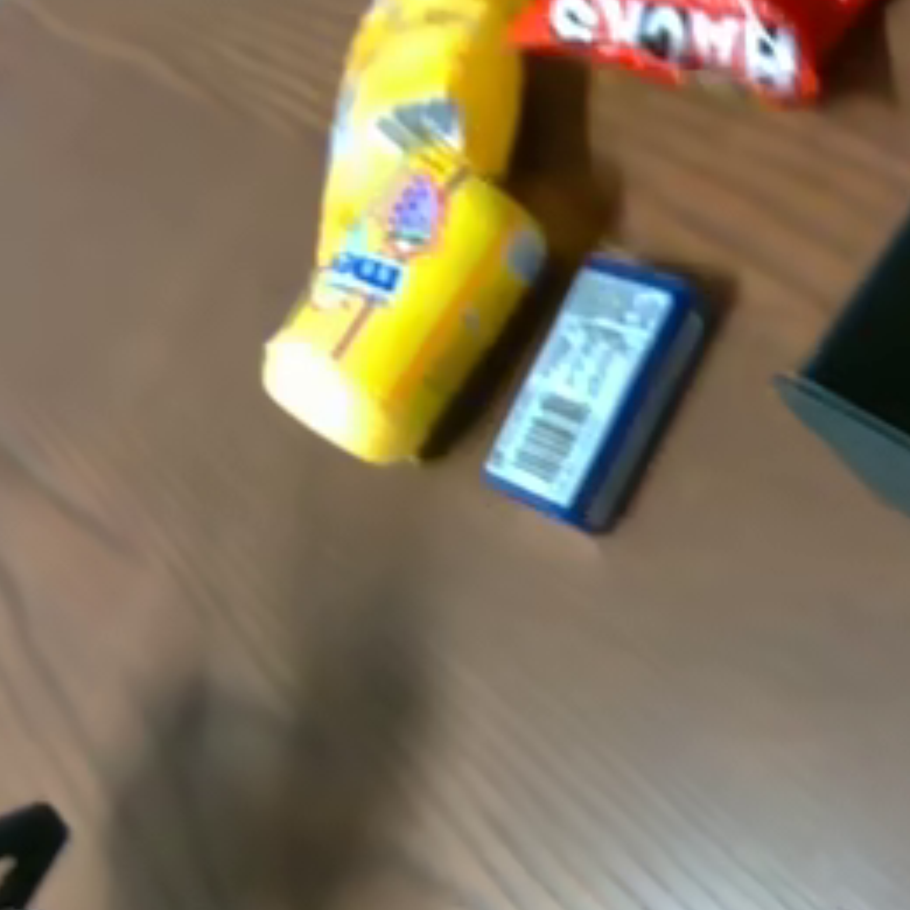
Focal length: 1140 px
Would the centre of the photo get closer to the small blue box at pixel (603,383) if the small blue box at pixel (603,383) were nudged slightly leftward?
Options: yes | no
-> yes
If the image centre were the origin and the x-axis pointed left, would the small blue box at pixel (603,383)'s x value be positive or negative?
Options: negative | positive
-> negative
